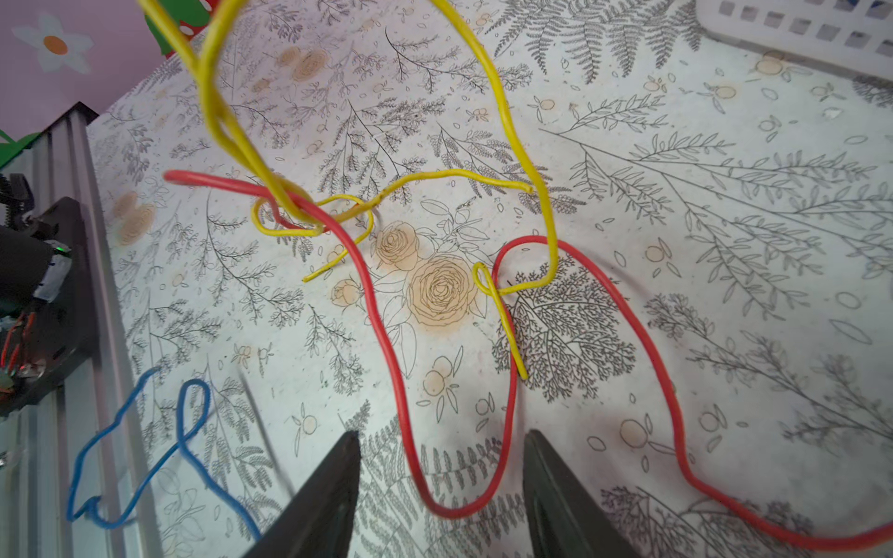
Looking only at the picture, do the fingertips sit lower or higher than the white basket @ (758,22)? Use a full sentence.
In the picture, the fingertips appear lower than the white basket @ (758,22).

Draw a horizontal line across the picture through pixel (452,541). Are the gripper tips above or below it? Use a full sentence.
The gripper tips appear above pixel (452,541) in the picture.

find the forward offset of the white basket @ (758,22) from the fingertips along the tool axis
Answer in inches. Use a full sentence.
The along-axis distance from the fingertips to the white basket @ (758,22) works out to 4.8 in.

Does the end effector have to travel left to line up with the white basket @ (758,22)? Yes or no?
no

